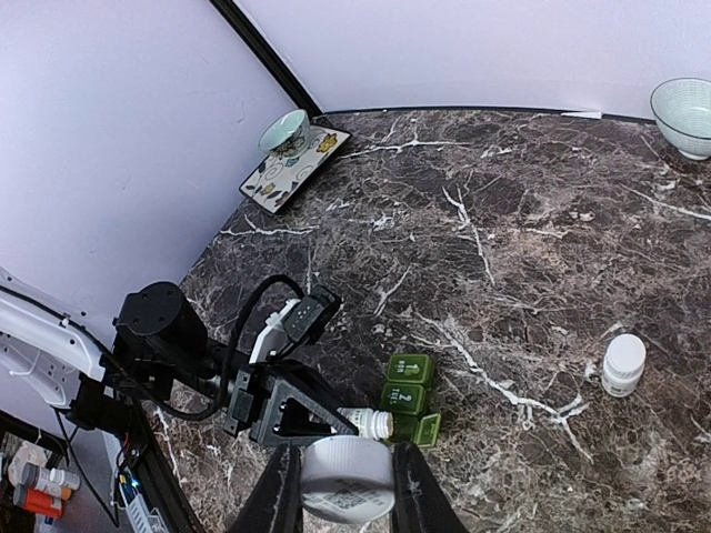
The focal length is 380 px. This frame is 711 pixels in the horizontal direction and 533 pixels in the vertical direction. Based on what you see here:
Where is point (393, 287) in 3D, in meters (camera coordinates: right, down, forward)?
(0.056, 0.022, 0.436)

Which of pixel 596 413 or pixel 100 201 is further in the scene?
pixel 100 201

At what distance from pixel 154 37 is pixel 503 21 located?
651 millimetres

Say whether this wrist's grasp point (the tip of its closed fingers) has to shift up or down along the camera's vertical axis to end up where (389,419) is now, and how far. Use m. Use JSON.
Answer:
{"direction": "down", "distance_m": 0.072}

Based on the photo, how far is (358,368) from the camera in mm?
398

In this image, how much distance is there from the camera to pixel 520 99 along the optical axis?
500mm

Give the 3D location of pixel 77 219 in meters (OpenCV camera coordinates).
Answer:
(-0.523, -0.094, 0.613)

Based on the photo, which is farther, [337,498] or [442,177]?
[442,177]

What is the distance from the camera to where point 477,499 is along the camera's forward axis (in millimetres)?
258

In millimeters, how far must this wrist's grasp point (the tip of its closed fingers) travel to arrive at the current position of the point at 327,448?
15

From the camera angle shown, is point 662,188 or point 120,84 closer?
point 662,188

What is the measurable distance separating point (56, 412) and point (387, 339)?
0.509 metres

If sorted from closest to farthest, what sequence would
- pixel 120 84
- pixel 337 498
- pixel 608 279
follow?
1. pixel 337 498
2. pixel 608 279
3. pixel 120 84

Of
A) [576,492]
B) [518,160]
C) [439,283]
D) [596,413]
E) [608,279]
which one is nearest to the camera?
[576,492]

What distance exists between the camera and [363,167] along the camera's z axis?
0.613 meters

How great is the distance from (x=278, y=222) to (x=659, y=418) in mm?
608

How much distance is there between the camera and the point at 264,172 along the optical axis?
2.559ft

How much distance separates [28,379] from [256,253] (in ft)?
1.380

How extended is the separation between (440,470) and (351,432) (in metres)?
0.087

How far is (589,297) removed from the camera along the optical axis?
299mm

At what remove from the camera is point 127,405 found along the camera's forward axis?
56.6 cm

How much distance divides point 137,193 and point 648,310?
2.721 feet

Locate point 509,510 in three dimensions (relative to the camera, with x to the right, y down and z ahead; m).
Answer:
(0.129, 0.190, 0.238)

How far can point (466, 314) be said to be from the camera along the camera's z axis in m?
0.364

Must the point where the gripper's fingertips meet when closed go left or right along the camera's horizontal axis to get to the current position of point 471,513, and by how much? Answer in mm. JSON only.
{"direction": "right", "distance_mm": 102}

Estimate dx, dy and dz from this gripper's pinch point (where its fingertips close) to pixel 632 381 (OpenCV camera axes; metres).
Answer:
(0.204, 0.029, 0.116)

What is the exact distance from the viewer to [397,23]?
51.8 cm
